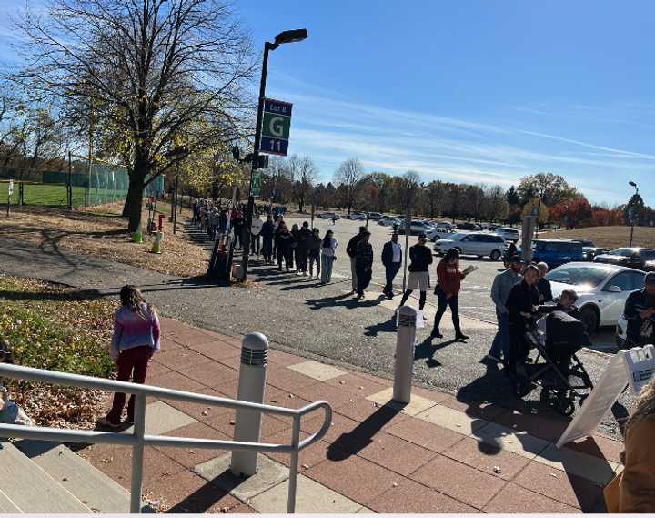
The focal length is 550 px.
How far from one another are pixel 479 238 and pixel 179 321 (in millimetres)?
27976

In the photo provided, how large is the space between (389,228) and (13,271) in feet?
199

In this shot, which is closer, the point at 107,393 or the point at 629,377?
the point at 629,377

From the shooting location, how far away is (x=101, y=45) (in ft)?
64.9

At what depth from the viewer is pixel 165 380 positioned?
6.78m

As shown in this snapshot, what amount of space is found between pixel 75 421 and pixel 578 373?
18.6 ft

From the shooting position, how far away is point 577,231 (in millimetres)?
72312

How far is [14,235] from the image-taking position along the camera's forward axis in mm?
17578

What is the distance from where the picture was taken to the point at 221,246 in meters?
14.6

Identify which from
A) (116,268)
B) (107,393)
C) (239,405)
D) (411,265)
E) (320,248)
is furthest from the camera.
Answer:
(320,248)

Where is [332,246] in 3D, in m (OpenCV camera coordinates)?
(0.14, -0.36, 15.43)

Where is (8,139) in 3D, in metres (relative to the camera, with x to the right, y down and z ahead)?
(-32.57, -12.17, 55.97)

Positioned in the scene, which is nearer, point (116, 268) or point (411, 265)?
point (411, 265)

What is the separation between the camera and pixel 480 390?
24.1ft

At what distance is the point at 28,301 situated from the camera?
9.38 metres

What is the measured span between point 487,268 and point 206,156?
1500 centimetres

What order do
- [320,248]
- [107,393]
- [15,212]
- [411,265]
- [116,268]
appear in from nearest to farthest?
[107,393] < [411,265] < [116,268] < [320,248] < [15,212]

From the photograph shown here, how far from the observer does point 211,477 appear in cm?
451

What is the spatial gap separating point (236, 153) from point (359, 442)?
11.6 meters

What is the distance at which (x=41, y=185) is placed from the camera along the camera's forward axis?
64875mm

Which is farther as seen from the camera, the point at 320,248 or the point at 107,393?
the point at 320,248

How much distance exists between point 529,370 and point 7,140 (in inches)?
2473

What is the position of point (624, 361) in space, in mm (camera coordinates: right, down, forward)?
(2751, 952, 5074)
